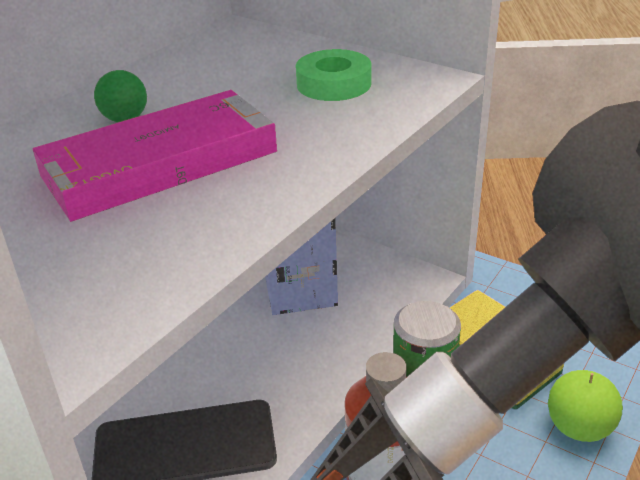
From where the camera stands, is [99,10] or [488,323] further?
[99,10]

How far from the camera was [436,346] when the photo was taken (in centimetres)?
60.4

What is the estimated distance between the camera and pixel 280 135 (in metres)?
0.633

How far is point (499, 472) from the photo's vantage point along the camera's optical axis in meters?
0.664

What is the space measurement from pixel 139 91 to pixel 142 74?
10.4 cm

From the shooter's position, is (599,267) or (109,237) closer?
(599,267)

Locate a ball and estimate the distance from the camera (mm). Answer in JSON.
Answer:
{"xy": [120, 95], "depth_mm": 632}

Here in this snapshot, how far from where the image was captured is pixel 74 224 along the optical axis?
0.543 m

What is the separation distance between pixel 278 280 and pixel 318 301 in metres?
0.052

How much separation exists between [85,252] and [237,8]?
0.422m

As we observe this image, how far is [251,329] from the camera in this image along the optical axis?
0.792 m

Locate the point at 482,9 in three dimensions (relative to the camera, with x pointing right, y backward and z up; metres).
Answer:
(0.139, -0.676, 0.198)

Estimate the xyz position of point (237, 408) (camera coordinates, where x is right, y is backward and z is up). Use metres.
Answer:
(-0.073, -0.698, -0.149)

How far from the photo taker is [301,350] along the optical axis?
2.512 feet

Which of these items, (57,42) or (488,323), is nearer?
(488,323)

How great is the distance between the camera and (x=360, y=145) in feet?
2.019

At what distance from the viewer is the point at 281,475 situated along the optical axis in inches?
25.56

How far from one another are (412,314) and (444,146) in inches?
8.51
